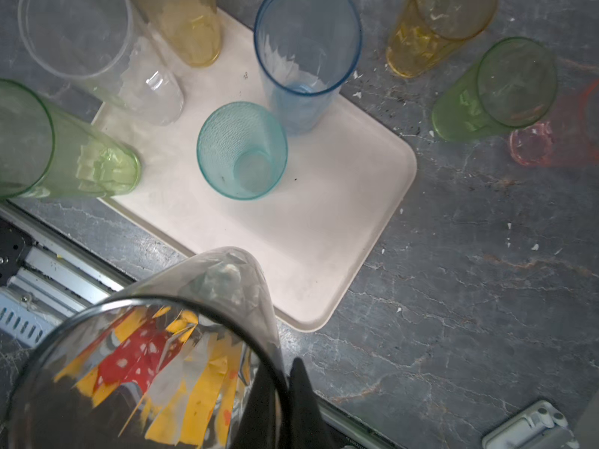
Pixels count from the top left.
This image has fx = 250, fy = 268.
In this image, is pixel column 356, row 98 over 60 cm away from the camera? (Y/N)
N

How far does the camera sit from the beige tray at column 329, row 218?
0.342 m

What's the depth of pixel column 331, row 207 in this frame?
0.341 m

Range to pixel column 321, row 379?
0.351 m

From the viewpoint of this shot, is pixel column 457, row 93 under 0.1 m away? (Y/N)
N

